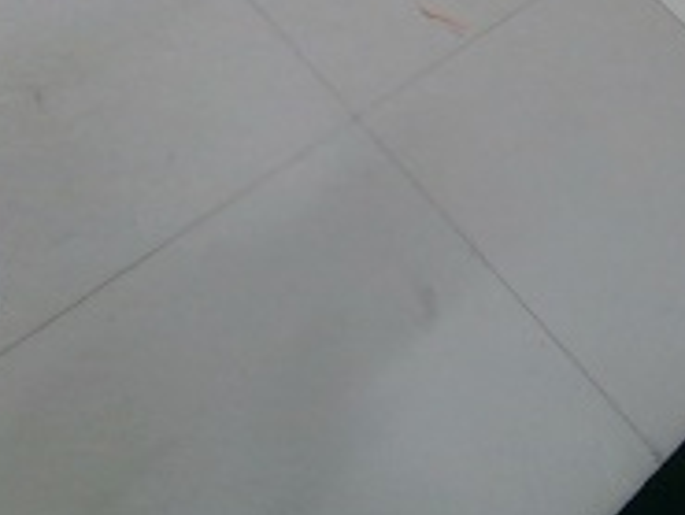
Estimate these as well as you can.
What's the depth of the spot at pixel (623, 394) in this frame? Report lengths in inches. 7.4
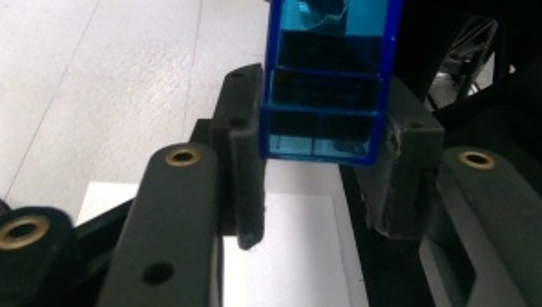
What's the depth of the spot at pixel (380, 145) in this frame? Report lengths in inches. 3.6
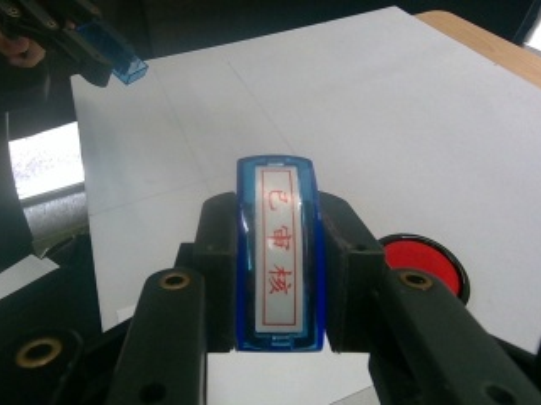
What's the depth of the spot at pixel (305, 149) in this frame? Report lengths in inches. 14.4
